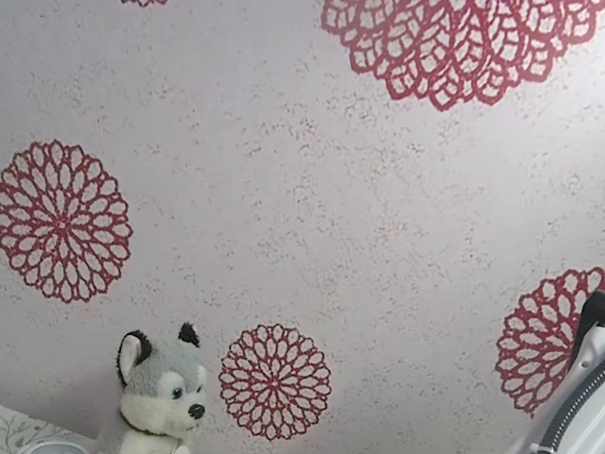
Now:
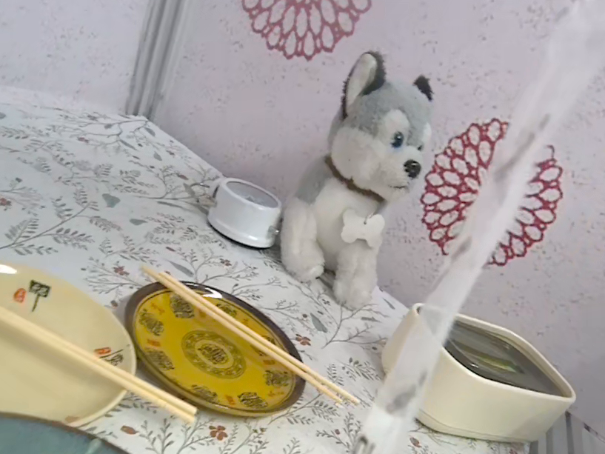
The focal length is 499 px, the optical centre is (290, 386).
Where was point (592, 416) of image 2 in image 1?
out of view
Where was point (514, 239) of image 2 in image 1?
[305, 411]
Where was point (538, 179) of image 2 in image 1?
[308, 363]
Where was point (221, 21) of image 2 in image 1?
out of view
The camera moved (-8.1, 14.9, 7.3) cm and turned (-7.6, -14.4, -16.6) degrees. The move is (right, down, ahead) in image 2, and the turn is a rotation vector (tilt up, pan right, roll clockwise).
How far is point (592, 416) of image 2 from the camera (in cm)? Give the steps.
Same point in image 1: out of view, so can't triangulate
Depth ~ 67.2 cm
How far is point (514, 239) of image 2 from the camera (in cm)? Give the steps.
Same point in image 1: (305, 411)
Lens distortion: small, but non-square pixels can throw off triangulation
Depth ~ 64.2 cm
